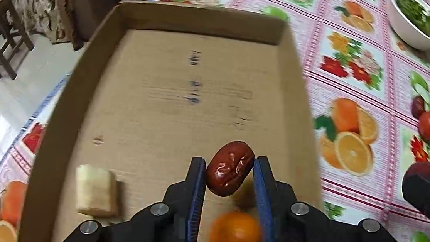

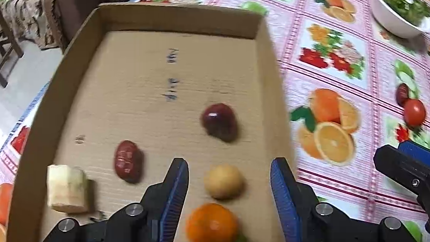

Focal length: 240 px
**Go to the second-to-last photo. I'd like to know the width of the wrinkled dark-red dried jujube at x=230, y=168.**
20 millimetres.

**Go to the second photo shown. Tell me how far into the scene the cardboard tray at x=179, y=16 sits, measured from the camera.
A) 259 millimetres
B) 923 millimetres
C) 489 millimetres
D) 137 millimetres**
A) 259 millimetres

